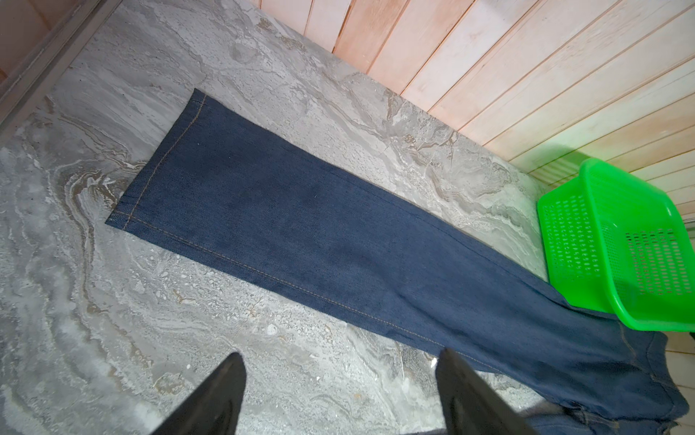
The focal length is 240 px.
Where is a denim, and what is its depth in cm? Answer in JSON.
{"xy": [232, 198], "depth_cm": 27.1}
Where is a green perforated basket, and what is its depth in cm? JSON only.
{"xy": [619, 248], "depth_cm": 56.9}
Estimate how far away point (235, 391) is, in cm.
8.5
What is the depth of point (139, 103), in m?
0.258
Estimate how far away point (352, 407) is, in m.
0.269
